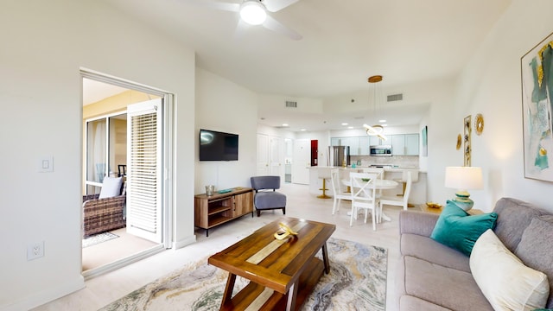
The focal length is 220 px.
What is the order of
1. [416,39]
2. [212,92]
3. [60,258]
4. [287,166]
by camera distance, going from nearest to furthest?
[60,258], [416,39], [212,92], [287,166]

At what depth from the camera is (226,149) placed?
161 inches

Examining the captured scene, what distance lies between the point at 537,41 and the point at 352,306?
254 cm

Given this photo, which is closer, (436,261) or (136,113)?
(436,261)

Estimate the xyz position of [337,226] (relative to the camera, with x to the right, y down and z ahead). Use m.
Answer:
(1.06, 1.25, 3.78)

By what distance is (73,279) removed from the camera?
1953 mm

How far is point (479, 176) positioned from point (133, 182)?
174 inches

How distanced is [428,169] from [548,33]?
13.4ft

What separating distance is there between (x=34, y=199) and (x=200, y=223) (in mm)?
1882

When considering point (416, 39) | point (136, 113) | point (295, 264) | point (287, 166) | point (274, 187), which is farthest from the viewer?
point (287, 166)

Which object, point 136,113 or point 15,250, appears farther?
point 136,113

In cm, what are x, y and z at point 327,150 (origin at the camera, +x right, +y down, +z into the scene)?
(205, -19, 876)

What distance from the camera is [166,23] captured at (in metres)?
2.45

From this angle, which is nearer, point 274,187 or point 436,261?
point 436,261

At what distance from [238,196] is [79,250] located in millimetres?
2223

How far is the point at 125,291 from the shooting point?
6.43ft

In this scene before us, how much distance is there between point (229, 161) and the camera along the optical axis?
167 inches

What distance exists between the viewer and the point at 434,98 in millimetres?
4230

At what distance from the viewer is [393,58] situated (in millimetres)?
3264

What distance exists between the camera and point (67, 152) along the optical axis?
1930 mm

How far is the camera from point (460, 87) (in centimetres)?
365

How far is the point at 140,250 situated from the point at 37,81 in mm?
2100

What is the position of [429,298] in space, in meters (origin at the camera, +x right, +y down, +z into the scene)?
(0.85, 0.79, 1.20)
